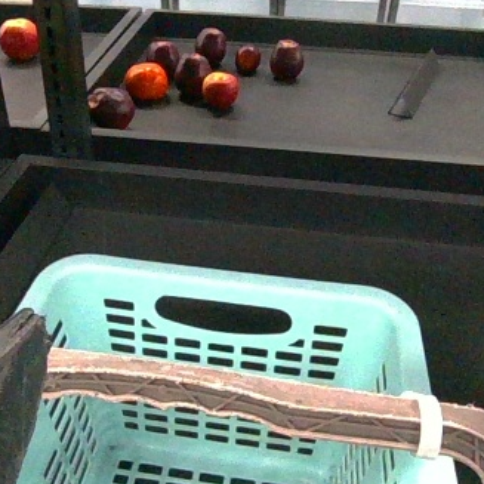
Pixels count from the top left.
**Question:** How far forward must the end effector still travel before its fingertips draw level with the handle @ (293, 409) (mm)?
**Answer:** 76 millimetres

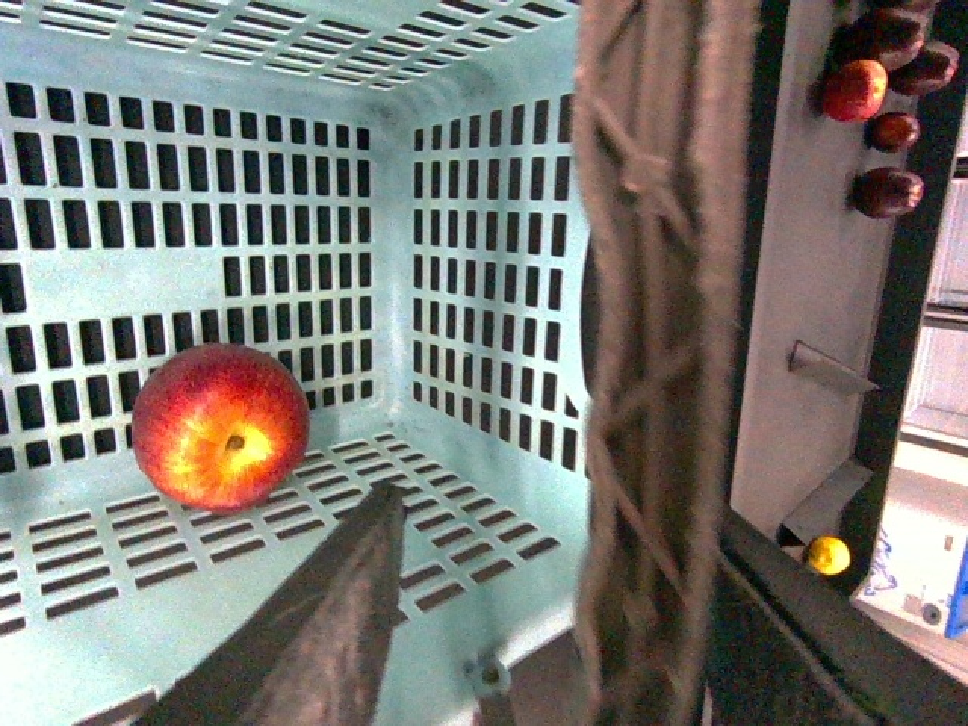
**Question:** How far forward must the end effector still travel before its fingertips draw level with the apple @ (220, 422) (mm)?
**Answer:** 144 millimetres

